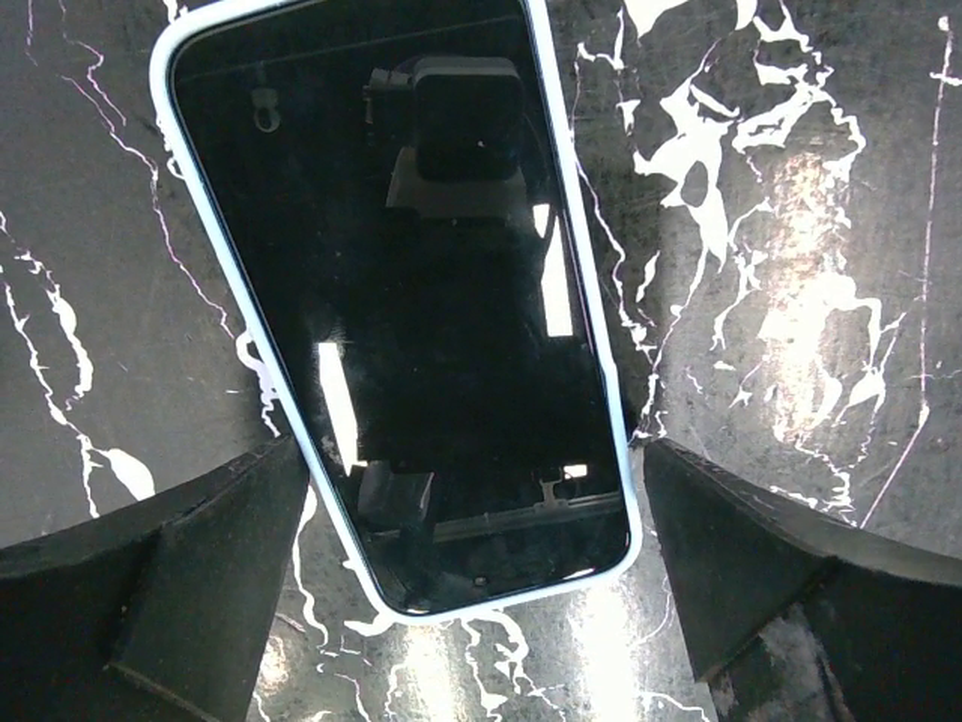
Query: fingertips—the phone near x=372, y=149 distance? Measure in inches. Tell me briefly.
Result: Around 2.9in, I'd say.
